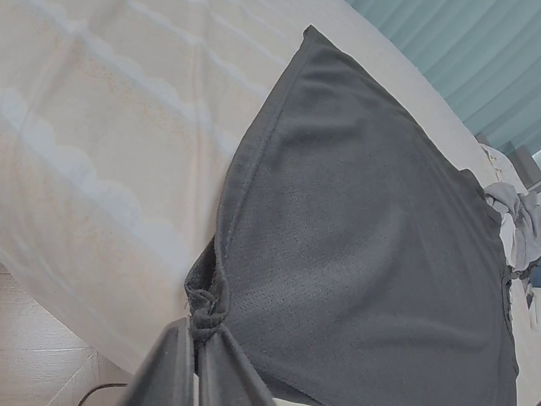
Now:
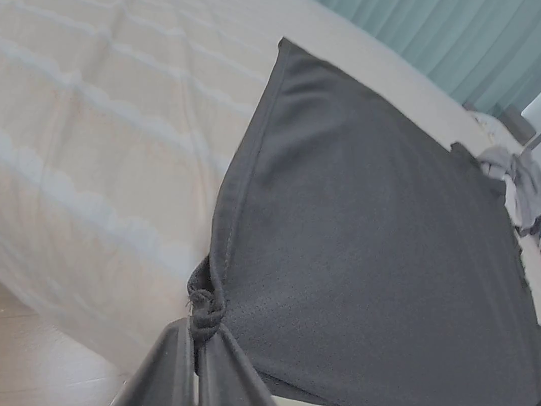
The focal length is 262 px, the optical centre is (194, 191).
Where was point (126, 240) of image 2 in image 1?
[102, 206]
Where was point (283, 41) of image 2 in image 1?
[310, 29]
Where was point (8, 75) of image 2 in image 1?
[11, 15]
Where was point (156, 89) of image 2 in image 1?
[166, 51]
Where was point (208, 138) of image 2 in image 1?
[214, 111]
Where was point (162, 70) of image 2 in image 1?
[176, 34]
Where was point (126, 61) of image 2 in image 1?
[139, 19]
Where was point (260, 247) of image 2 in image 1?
[251, 238]
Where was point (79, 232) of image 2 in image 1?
[53, 189]
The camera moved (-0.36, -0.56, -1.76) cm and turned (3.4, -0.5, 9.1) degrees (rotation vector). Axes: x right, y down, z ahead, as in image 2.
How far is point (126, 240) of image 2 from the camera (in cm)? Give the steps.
In image 1: (102, 206)
Lens distortion: small
Corrected for the turn = (102, 206) rotated by (-3.4, 0.5, -9.1) degrees = (109, 236)
Parallax in x = 109 − 126 = -17 px
Pixels from centre = 109 − 194 = -85 px
Depth = (focal length × move right − pixels from centre × move ahead) / parallax = (262 × (-0.36) − (-85) × (-1.76)) / (-17) = (-94.32 − 149.6) / (-17) = -243.92 / (-17) = 14.3 cm
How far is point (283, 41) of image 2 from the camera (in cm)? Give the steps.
In image 1: (310, 29)
Lens distortion: too large to triangulate
Estimated depth ≈ 37.3 cm
